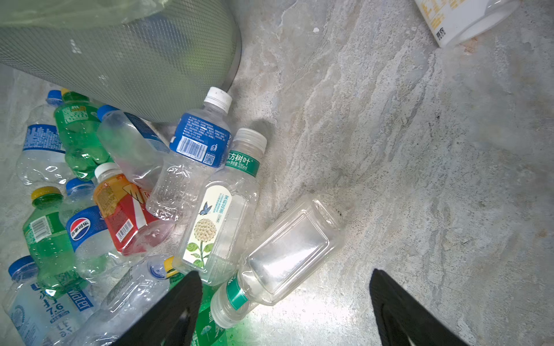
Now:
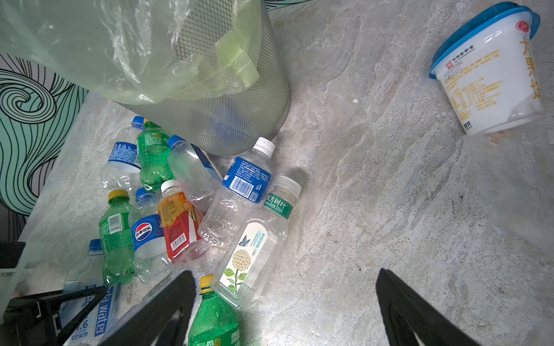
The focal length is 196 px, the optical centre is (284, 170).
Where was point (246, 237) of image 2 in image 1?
[206, 204]
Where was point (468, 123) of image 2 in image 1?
[441, 30]
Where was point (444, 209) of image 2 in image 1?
[421, 133]
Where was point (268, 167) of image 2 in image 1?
[226, 125]
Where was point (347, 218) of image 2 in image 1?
[321, 164]
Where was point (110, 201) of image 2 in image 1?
[34, 202]
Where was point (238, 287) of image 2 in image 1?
[205, 260]
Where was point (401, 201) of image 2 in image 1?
[377, 134]
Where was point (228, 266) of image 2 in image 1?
[191, 240]
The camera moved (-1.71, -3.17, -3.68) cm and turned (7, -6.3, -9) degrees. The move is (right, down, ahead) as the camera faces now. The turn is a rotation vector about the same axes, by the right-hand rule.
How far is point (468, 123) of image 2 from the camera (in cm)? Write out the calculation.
In image 1: (441, 30)
Lens distortion: small, but non-square pixels can throw off triangulation
Depth by eye: about 23.8 cm
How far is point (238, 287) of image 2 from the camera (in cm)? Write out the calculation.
In image 1: (205, 260)
Lens distortion: small, but non-square pixels can throw off triangulation
Depth by eye: about 22.6 cm
